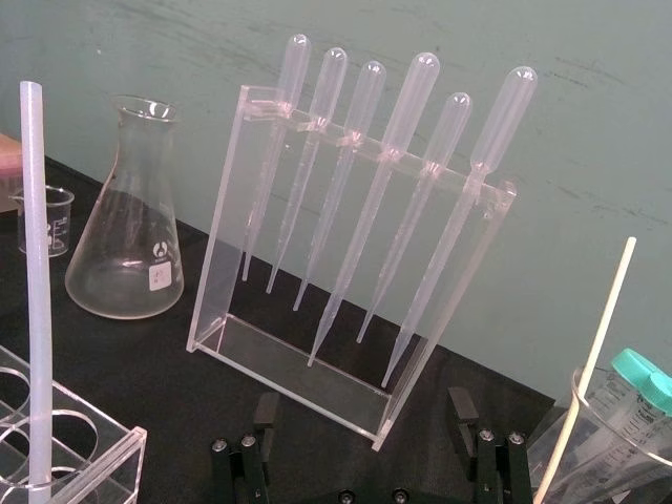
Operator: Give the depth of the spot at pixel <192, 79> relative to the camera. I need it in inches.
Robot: 27.5 in
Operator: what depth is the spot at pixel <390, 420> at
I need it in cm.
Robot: 27.5 cm
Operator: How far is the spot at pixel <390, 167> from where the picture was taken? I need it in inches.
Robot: 8.8 in
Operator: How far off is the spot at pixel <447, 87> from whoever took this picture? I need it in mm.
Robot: 570 mm
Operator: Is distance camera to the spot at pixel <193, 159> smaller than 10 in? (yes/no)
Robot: no
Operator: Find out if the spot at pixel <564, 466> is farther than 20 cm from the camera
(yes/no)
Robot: yes
